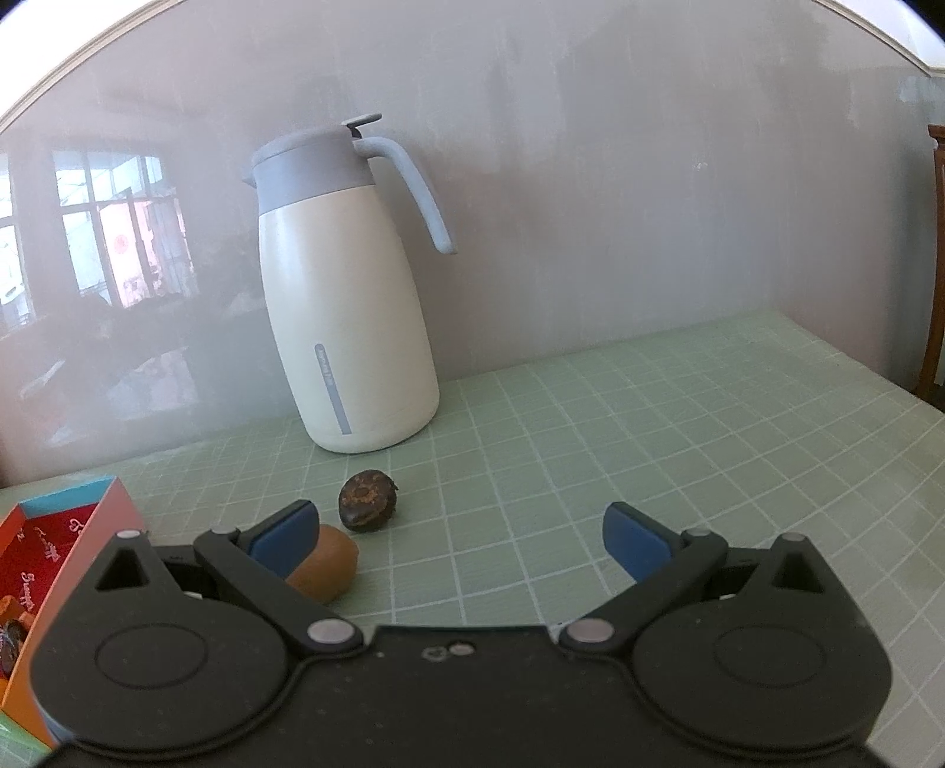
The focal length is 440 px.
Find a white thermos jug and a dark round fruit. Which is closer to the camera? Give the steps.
White thermos jug: pixel (342, 302), depth ≈ 31.2 cm
Dark round fruit: pixel (369, 494), depth ≈ 27.2 cm
Comparison: 27.2 < 31.2
Answer: dark round fruit
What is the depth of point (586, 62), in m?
0.347
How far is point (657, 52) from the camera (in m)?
0.341
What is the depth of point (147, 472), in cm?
40.0
